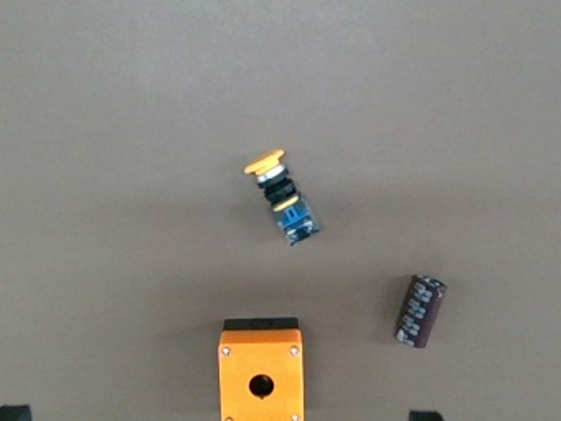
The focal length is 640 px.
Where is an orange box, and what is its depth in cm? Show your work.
Pixel: (261, 349)
Opposite edges: (220, 374), (302, 372)
Apparent span = √((302 - 220)² + (374 - 372)²) = 82 px
Physical span ≈ 7.1 cm
Distance from the camera = focal length × physical span / apparent span = 640 × 7.1 / 82 = 55.4 cm
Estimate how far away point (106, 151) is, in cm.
57.9
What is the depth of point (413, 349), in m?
0.612
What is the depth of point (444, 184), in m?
0.585
